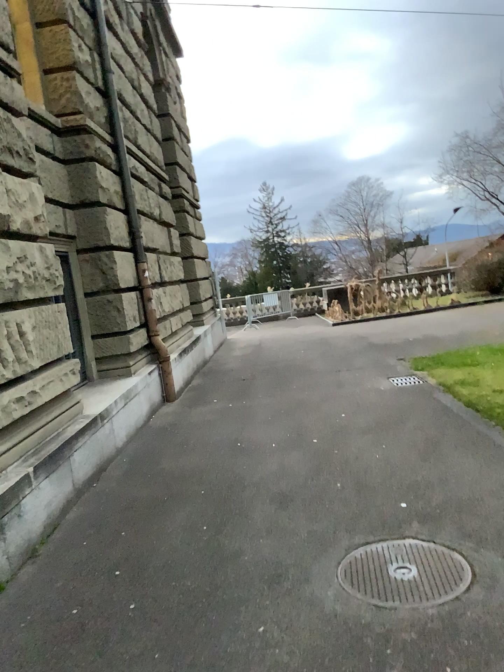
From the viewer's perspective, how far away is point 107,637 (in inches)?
97.8

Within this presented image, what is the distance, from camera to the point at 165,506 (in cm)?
391

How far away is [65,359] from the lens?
15.6ft

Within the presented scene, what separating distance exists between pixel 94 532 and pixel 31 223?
2.39m

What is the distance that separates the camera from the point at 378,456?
4.47 meters

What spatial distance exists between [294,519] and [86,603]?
132 centimetres

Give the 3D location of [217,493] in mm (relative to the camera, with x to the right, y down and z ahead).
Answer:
(-240, 1201, 4074)

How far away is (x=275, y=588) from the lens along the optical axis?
2.75m

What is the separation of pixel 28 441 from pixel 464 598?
2886mm

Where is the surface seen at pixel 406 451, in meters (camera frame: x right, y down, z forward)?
(1.26, 0.99, 4.50)

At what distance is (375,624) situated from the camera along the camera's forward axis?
2.38 metres

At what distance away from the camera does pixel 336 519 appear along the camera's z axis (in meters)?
3.45

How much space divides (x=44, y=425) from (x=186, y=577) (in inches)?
71.0

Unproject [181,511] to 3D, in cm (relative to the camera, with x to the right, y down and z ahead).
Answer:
(-47, 125, 380)

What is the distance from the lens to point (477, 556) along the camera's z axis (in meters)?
2.83

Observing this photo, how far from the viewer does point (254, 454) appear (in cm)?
492
